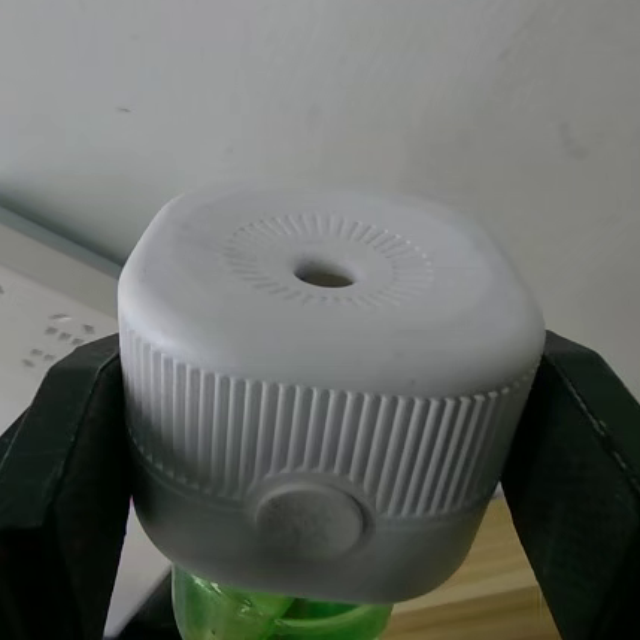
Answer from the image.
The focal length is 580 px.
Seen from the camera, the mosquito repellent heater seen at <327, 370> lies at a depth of 6.4 cm.
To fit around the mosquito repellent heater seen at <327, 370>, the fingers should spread 5.0 cm.
